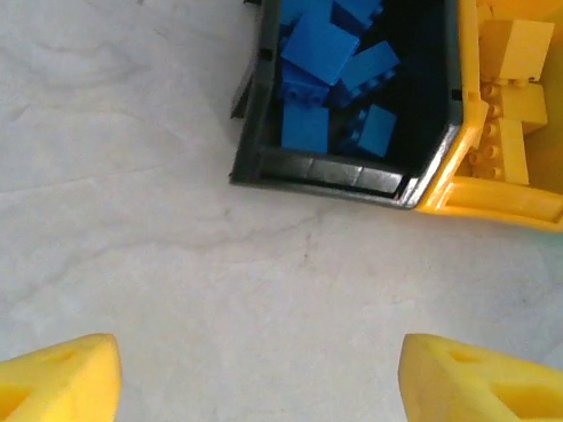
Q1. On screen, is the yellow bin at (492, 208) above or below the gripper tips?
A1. Above

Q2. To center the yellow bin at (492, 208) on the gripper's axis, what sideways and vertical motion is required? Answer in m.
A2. Right: 0.154 m, then down: 0.068 m

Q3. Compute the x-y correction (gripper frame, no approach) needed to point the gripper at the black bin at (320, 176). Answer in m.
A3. Right: 0.038 m, then down: 0.039 m

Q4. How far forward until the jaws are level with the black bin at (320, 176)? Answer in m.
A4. Approx. 0.177 m

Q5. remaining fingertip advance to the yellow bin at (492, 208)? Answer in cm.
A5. Approx. 18.9 cm

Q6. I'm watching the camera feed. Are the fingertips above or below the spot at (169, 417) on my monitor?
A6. Above

